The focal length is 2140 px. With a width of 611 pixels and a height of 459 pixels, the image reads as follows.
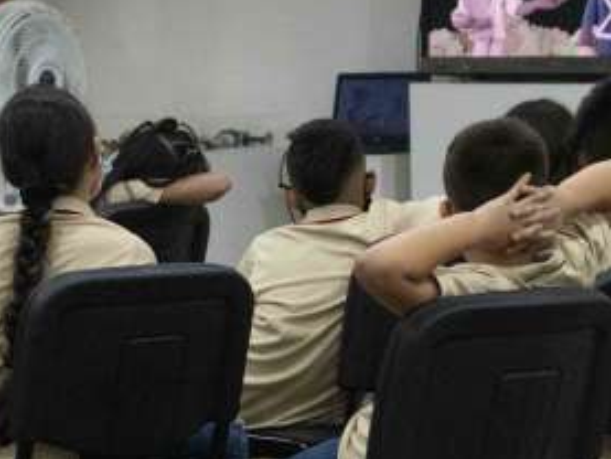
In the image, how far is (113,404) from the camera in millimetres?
3418

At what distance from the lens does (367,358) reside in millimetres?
3934

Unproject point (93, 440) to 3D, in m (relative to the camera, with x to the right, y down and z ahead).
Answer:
(-0.34, 0.34, 3.43)

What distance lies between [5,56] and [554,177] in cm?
273

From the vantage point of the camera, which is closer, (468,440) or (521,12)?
(468,440)

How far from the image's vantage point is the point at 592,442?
10.6 feet

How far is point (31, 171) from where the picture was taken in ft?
12.0

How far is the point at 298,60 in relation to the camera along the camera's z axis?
7640 millimetres

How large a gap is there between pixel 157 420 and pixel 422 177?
11.0ft

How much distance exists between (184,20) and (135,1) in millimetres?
236

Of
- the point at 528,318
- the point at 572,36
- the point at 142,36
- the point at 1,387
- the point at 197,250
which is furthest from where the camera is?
the point at 142,36

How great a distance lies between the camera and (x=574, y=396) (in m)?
3.15

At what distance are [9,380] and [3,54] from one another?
350 centimetres

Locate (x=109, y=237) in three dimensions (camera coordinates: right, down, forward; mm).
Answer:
(-340, 13, 3698)

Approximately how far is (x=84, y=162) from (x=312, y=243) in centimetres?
59

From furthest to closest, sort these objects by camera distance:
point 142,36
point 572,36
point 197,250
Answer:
point 142,36
point 572,36
point 197,250

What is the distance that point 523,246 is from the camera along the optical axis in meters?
3.23

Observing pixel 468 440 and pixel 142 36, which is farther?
pixel 142 36

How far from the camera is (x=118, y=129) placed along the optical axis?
8056 millimetres

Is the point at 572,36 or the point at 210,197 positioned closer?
the point at 210,197

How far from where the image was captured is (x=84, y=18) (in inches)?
322

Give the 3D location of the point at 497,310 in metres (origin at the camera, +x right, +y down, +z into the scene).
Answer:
(0.26, 0.11, 2.98)

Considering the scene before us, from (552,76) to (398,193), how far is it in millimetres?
656
